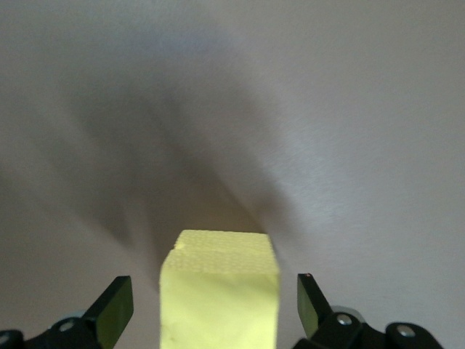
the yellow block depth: 13.3 centimeters
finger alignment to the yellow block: right: 0.4 centimeters, up: 1.5 centimeters
